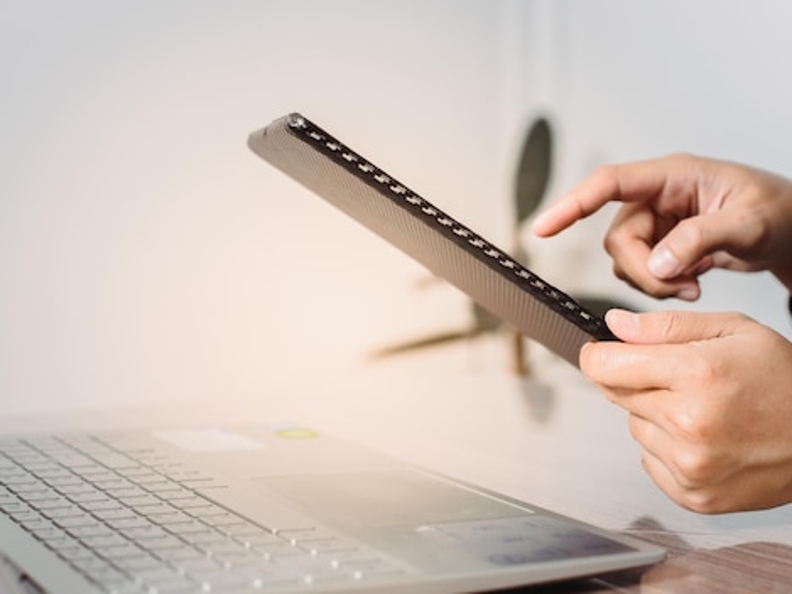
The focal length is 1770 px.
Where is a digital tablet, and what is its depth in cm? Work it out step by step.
Location: (429, 235)
Edges: (264, 127), (612, 340)
Apparent size = √((612 - 264)² + (340 - 127)²) = 408 px
Actual size ≈ 17.1 cm
Distance = focal length · actual size / apparent size = 1770 · 17.1 / 408 = 74.2 cm
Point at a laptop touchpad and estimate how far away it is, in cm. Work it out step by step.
Location: (385, 498)
Edges: (254, 481), (531, 512)
Apparent size = √((531 - 254)² + (512 - 481)²) = 279 px
Actual size ≈ 11.7 cm
Distance = focal length · actual size / apparent size = 1770 · 11.7 / 279 = 74.2 cm
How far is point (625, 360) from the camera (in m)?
0.732
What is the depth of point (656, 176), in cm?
99.8
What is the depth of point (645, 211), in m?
1.012
